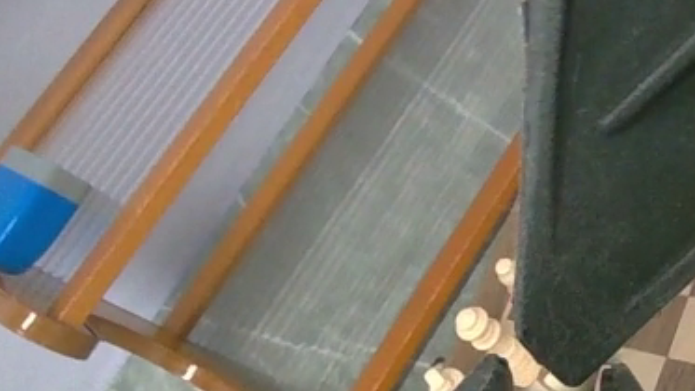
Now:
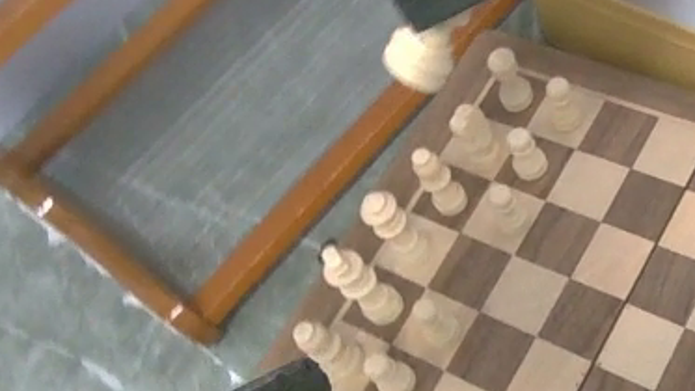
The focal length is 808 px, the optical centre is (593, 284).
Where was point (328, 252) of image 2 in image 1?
[431, 374]
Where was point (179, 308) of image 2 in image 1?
out of view
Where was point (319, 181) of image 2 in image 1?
[421, 305]
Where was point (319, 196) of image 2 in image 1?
[423, 318]
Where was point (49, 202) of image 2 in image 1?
[193, 368]
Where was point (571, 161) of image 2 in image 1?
hidden
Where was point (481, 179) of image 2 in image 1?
hidden
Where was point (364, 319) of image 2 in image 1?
out of view
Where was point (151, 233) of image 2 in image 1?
[285, 379]
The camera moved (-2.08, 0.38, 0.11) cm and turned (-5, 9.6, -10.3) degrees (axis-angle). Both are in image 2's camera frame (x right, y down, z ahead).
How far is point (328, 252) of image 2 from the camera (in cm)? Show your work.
Same point in image 1: (431, 374)
Lens distortion: small
With the camera's turn undone = (431, 374) rotated by (5, -9.6, 10.3) degrees = (278, 262)
Shift in x = 278 - 328 = -50 px
Pixels from centre = 278 - 593 = -315 px
Depth = (focal length * move right - pixels from centre * move ahead) / shift = (808 * (-2.08) - (-315) * 0.11) / (-50) = (-1680.64 - (-34.65)) / (-50) = -1645.99 / (-50) = 32.9 cm
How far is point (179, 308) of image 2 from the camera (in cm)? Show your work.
Same point in image 1: out of view, so can't triangulate
Estimated depth ≈ 37.6 cm
